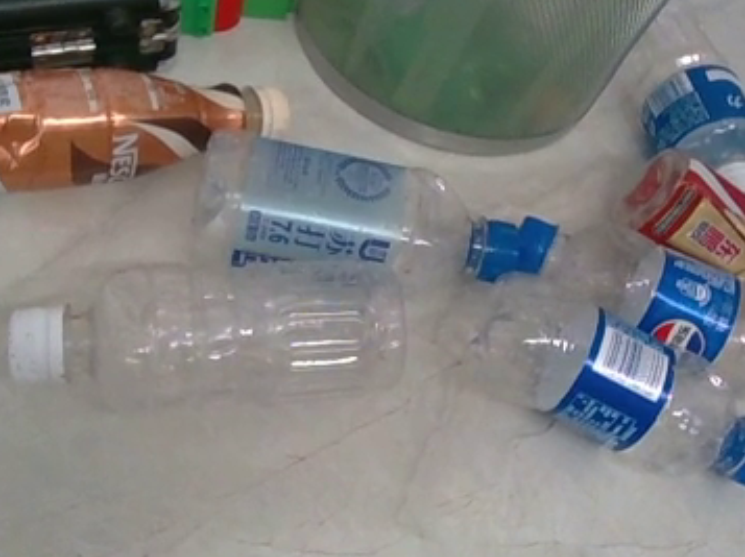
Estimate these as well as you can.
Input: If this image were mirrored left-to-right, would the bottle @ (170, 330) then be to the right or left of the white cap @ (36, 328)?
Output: left
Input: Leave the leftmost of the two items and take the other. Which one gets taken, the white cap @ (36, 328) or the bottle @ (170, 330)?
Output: the bottle
